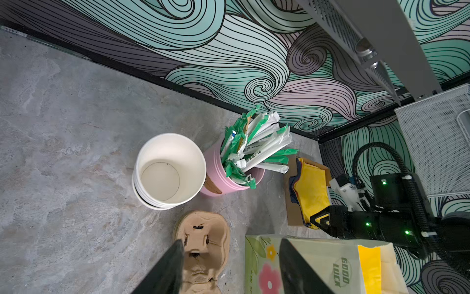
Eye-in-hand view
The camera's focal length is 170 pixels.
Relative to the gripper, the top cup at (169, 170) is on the left.
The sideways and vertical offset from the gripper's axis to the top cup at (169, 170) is 11 centimetres to the left and 7 centimetres down.
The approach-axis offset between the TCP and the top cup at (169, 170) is 18 centimetres.
